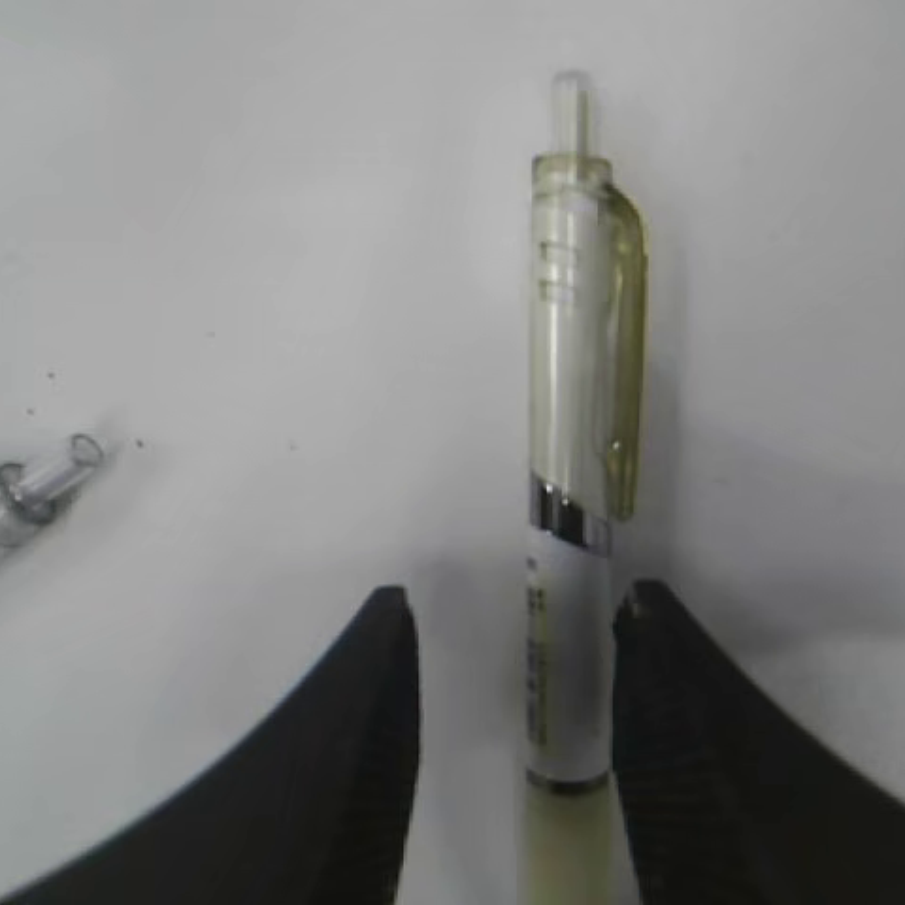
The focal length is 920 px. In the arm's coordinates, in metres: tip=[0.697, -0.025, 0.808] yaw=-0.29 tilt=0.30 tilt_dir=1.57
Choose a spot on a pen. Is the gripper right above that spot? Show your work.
Pen: at (589, 249)
Going straight down, the gripper lands at: (514, 594)
Gap right in the picture ≈ 0.009 m
Gap up in the picture ≈ 0.047 m
Picture right, in the arm's axes = (cos(yaw), sin(yaw)) = (cos(-0.29), sin(-0.29)) = (0.958, -0.286)
Picture up, in the arm's axes = (-sin(yaw), cos(yaw)) = (0.286, 0.958)
Move = gap right × picture right + gap up × picture up = 0.009 × (0.958, -0.286) + 0.047 × (0.286, 0.958) = (0.022, 0.042) m
Goal = tip + move = (0.697, -0.025) + (0.022, 0.042) = (0.719, 0.017) m
Distance to move = √(0.022² + 0.042²) = 0.047 m
Lined up (within 0.02 m)? 0.047 ≥ 0.02, so no
